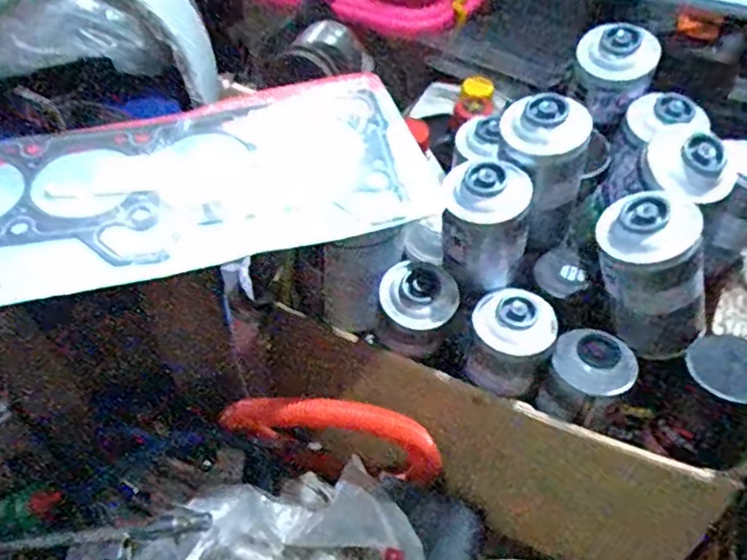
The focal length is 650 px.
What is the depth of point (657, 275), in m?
0.442
